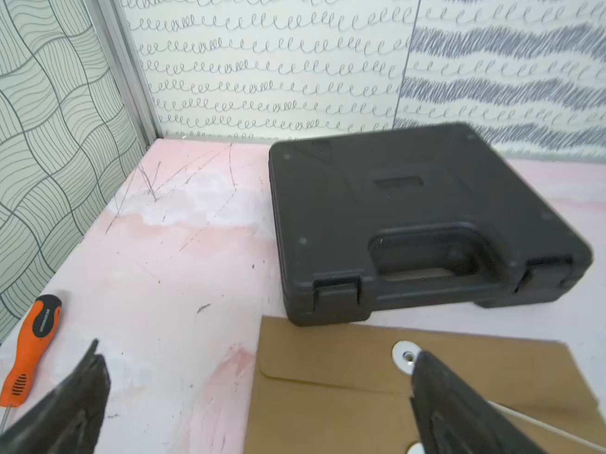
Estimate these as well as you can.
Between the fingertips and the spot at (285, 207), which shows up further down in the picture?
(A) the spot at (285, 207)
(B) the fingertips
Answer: B
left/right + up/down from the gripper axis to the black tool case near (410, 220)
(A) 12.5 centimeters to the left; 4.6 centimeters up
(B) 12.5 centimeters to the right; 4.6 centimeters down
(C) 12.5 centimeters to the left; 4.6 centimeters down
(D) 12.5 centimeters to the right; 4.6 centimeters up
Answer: B
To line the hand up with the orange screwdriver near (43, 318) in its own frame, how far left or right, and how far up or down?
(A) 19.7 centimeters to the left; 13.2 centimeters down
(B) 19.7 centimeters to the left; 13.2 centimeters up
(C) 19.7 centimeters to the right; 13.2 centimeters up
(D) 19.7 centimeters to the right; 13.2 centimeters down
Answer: A
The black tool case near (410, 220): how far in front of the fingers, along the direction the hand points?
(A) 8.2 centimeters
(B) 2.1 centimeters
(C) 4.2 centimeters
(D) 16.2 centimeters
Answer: D
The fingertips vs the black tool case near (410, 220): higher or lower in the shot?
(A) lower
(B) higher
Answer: A
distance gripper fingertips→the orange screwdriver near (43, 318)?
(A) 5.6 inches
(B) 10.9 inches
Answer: B
